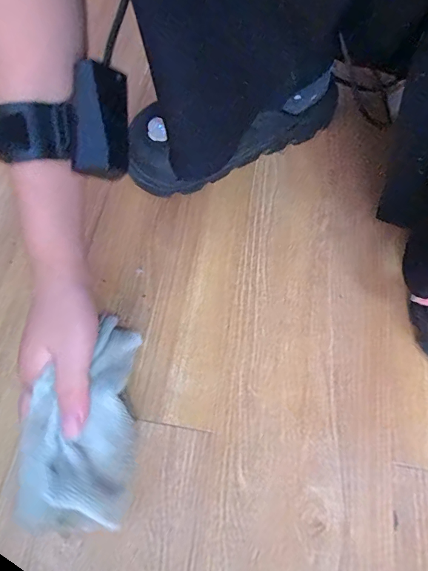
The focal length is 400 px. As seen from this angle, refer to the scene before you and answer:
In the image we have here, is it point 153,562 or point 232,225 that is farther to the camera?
point 232,225

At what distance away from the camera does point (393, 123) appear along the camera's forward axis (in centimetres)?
43.8

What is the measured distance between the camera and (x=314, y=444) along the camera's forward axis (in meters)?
0.326

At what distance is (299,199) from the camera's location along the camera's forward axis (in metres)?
0.434

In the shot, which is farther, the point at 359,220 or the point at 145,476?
the point at 359,220

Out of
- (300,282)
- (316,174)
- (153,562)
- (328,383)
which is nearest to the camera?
(153,562)

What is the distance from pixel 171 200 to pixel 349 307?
0.684 feet

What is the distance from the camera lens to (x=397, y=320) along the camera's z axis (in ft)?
1.235

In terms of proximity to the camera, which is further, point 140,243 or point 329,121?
point 329,121

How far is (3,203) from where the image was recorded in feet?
1.348

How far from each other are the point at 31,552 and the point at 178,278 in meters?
0.240

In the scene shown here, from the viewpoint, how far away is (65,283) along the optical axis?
0.265m

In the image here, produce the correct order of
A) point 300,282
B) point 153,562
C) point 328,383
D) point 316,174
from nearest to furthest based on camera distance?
point 153,562 < point 328,383 < point 300,282 < point 316,174

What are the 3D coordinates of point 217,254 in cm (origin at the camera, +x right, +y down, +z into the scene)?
(0.4, -3.0, 39.7)

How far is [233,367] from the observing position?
1.146ft

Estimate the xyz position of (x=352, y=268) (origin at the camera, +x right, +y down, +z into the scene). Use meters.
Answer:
(0.138, -0.017, 0.400)

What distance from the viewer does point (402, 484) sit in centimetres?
31.8

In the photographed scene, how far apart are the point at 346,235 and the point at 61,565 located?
375mm

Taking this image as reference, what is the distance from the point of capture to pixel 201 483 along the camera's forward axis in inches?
12.23

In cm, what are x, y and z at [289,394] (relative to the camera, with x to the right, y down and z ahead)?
(6.5, 9.4, 34.4)

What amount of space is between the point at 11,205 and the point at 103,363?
223 mm

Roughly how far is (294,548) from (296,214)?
0.299 metres

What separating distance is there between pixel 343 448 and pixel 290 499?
0.193 ft
